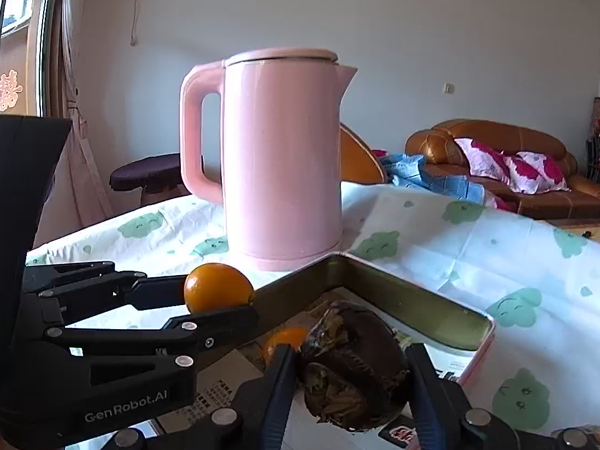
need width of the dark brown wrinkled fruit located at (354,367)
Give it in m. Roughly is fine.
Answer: 0.03 metres
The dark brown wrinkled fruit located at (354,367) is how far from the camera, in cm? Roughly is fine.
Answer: 10 centimetres
